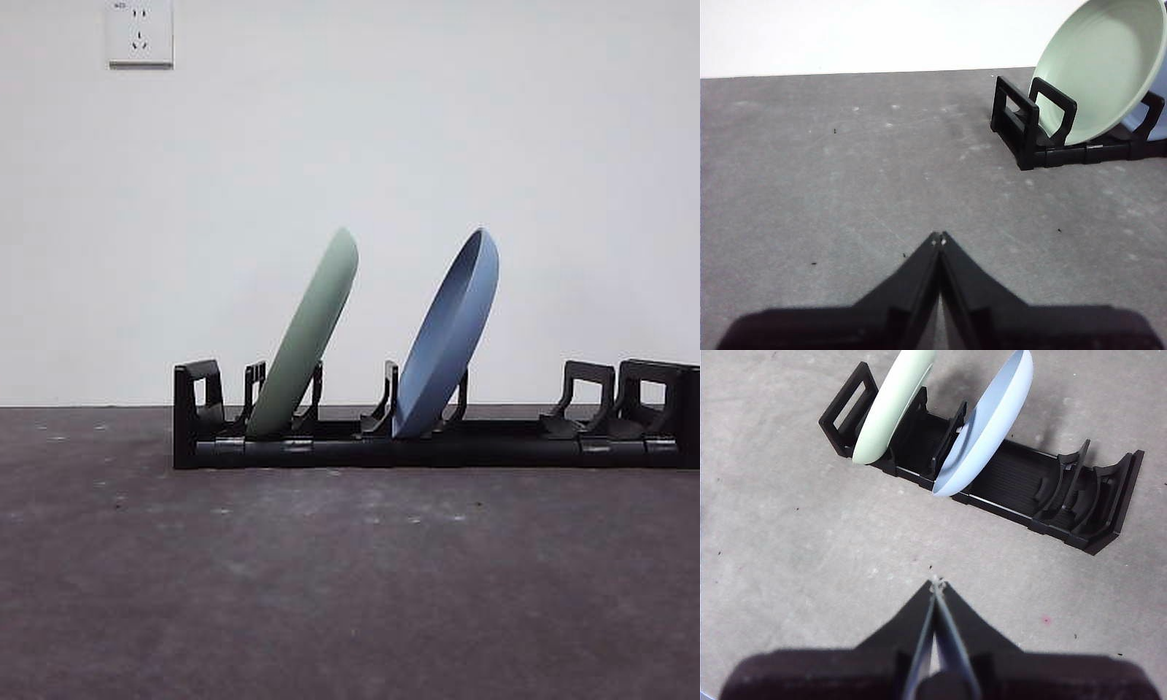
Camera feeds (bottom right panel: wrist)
The Euclidean distance from the blue plate near [989, 423] to the plate rack near [1013, 488] measures 7 in.
Given the green plate near [893, 404] and the plate rack near [1013, 488], the farther one from the lens is the plate rack.
Comparing the blue plate near [989, 423] and the point at [1034, 594], the more distant object is the point at [1034, 594].
As far as I can tell, the point at [938, 437] is 20 in from the camera.
